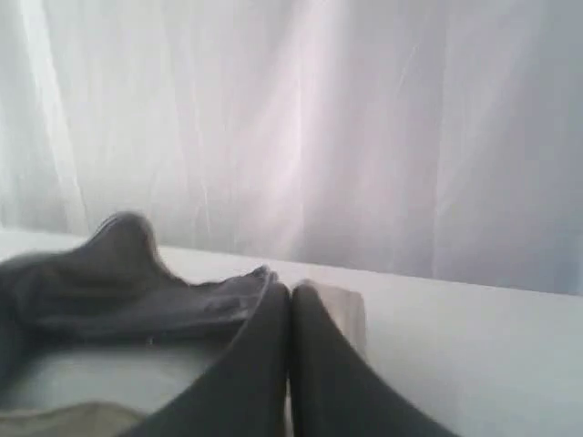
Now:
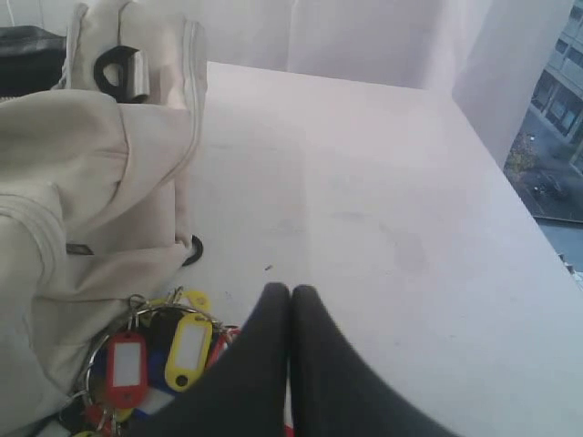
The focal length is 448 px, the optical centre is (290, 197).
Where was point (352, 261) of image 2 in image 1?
out of view
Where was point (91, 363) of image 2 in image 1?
out of view
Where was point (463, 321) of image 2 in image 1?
out of view
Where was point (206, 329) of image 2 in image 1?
out of view
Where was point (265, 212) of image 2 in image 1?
out of view
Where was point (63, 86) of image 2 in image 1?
hidden
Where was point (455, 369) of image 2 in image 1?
out of view
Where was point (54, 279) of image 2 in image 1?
out of view
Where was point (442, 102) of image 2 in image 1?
out of view
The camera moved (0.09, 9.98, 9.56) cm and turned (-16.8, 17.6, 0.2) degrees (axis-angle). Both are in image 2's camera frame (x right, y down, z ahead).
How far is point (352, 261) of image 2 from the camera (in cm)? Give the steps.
Same point in image 1: out of view, so can't triangulate
Depth by eye ≈ 36.7 cm
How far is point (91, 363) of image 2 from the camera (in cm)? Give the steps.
Same point in image 1: out of view, so can't triangulate
Depth by eye ≈ 24.2 cm
